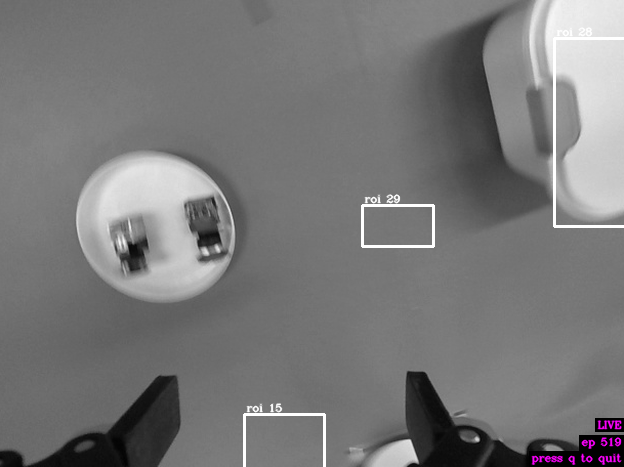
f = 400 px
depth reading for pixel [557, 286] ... 22.9 inches
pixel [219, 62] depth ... 17.4 inches
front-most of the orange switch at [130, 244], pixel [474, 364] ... the orange switch at [130, 244]
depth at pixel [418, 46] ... 18.0 inches
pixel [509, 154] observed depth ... 18.8 inches
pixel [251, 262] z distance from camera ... 20.6 inches
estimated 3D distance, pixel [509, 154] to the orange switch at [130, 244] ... 18.4 inches
